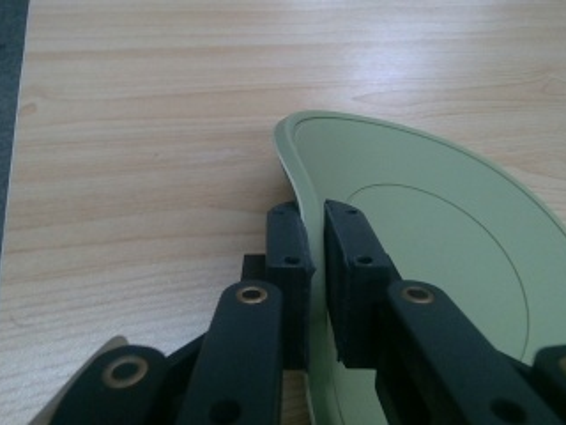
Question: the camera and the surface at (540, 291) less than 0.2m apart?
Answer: Yes

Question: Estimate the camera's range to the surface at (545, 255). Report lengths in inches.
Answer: 6.4in

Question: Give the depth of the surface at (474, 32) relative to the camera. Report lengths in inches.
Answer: 10.2in

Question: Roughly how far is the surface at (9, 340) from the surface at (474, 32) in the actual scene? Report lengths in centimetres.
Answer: 30.5cm

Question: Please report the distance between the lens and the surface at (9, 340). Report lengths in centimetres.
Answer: 12.1cm

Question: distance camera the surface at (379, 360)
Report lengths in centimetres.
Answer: 7.8cm

